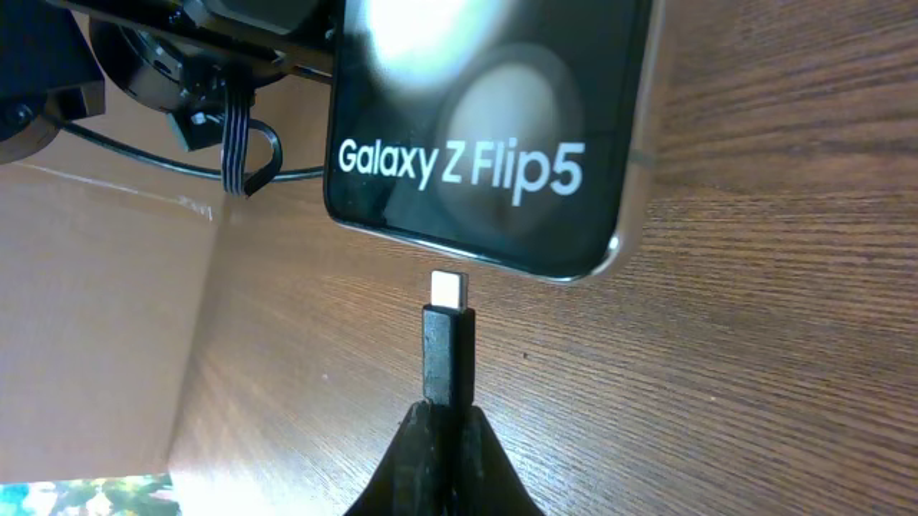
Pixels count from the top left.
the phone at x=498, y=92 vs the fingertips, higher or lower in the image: higher
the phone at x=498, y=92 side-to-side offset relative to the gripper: 0.7 centimetres right
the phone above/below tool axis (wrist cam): 6.4 centimetres up
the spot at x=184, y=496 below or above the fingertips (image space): below
